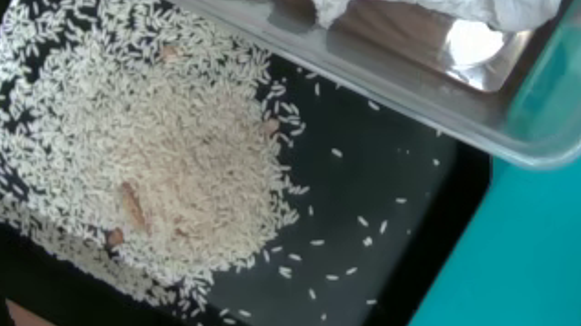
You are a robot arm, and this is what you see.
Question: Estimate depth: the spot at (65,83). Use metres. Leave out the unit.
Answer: 0.322

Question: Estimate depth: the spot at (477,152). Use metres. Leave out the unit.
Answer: 0.291

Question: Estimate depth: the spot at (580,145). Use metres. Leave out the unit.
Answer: 0.194

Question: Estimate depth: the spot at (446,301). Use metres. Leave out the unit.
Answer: 0.316

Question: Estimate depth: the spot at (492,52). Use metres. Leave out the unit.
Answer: 0.286

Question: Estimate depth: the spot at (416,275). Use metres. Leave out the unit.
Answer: 0.306

